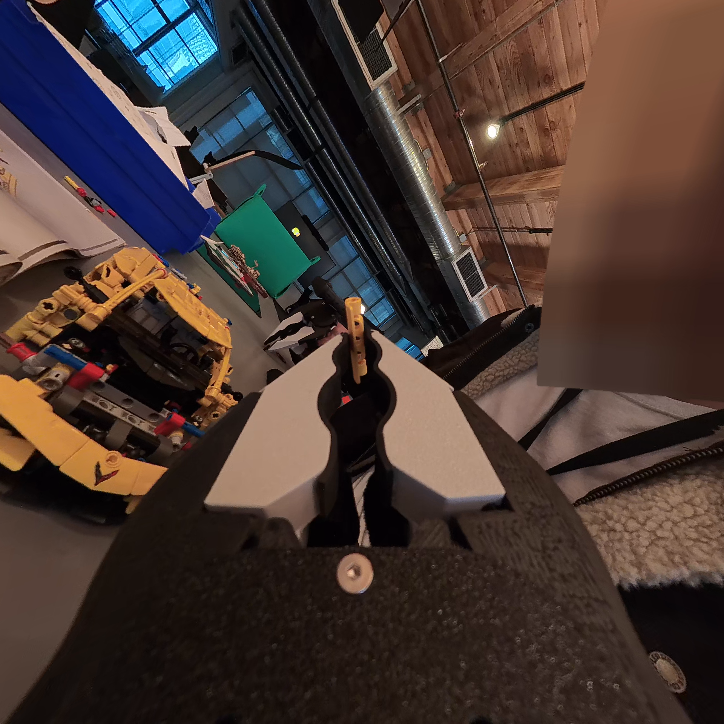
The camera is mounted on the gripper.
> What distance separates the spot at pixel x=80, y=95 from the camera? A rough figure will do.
~38 centimetres
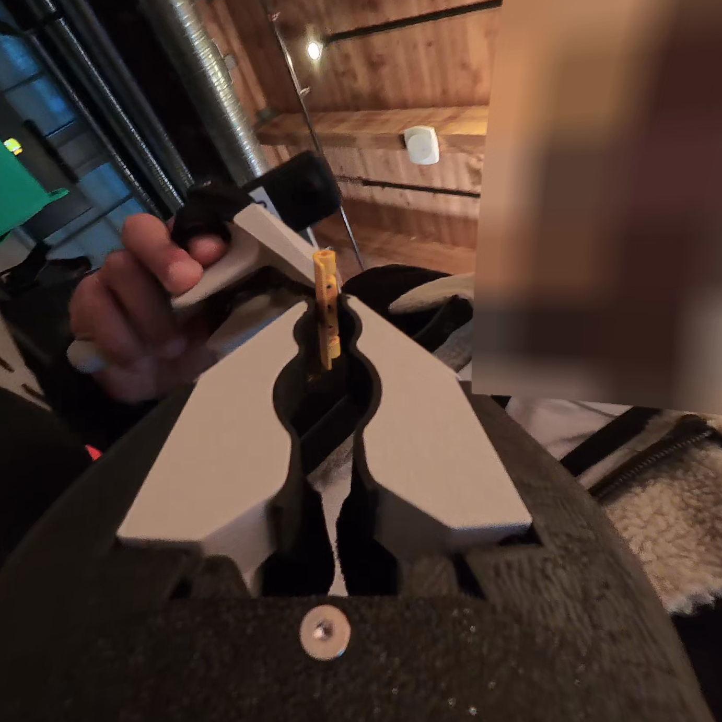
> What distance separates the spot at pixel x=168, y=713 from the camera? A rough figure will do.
~4 centimetres
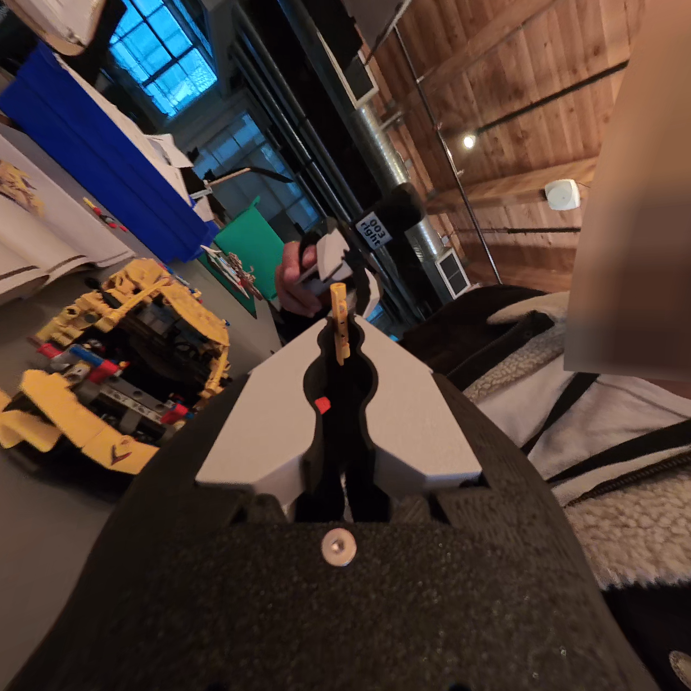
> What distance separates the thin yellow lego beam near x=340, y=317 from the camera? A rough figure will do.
~14 centimetres
